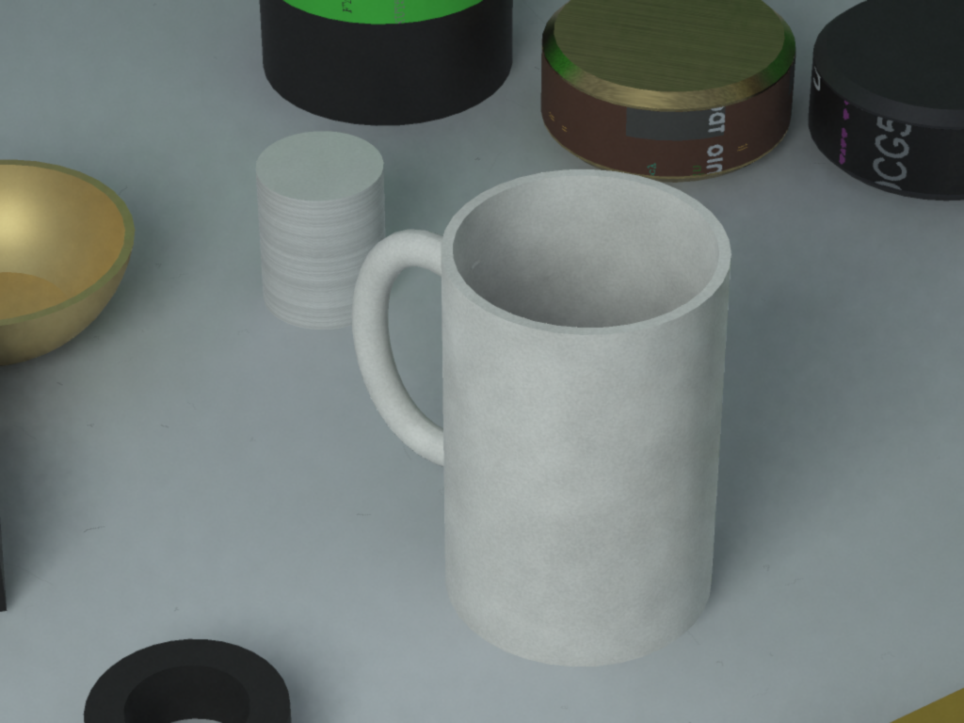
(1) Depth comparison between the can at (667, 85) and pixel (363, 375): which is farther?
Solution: The can at (667, 85)
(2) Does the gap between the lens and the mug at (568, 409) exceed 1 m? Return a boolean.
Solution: False
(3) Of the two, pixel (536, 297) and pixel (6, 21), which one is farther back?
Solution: Pixel (6, 21)
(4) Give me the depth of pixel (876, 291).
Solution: 0.906 m
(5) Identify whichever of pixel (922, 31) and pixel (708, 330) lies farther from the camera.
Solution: Pixel (922, 31)
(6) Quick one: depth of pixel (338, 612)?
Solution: 0.786 m
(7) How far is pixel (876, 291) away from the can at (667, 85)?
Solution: 0.098 m
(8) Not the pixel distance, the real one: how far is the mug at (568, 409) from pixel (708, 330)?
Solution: 0.041 m
